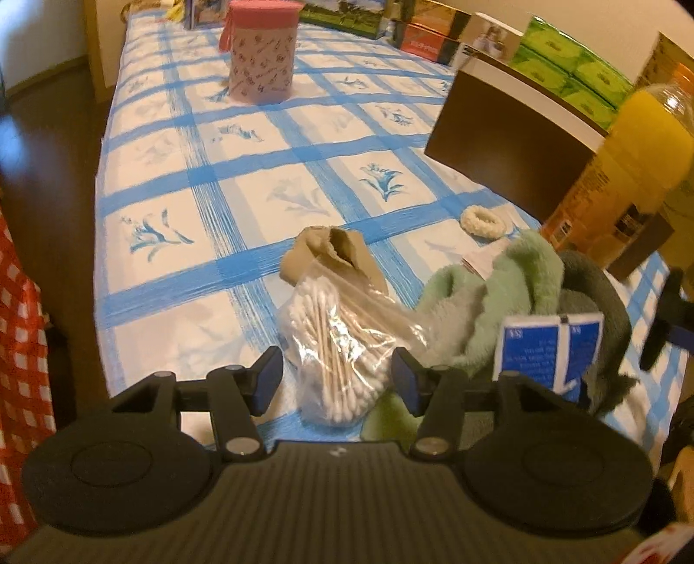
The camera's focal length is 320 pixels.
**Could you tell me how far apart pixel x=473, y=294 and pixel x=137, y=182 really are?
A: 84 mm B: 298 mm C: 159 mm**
B

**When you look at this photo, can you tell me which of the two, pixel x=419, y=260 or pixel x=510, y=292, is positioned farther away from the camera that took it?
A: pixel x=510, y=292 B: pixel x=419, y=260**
B

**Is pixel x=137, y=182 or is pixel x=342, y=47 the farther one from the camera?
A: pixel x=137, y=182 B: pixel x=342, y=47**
B

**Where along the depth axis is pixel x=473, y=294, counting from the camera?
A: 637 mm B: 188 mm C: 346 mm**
B

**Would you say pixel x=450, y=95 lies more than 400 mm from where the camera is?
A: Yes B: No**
B

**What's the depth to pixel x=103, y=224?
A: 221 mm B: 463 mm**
A

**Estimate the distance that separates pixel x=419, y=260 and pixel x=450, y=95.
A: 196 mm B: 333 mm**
A

